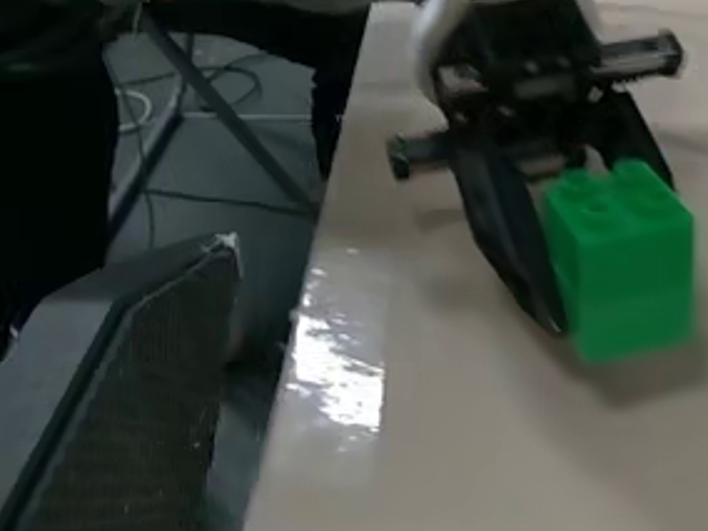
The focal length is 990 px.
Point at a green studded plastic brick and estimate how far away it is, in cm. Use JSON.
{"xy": [617, 225], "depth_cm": 25.4}
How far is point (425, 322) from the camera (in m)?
0.302
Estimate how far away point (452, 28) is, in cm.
30.1
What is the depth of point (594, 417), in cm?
27.0
